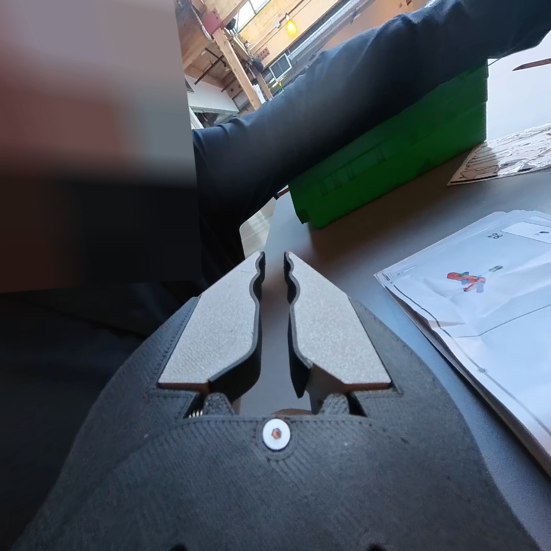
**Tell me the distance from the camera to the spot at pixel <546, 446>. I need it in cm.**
8.6 cm

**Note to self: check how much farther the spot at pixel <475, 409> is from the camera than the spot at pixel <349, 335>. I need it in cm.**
4.9 cm

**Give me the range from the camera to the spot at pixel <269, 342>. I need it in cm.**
26.8 cm

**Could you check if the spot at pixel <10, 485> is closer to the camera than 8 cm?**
no

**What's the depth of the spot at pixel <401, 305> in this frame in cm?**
20.6 cm

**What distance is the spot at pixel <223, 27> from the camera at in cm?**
403.6 cm

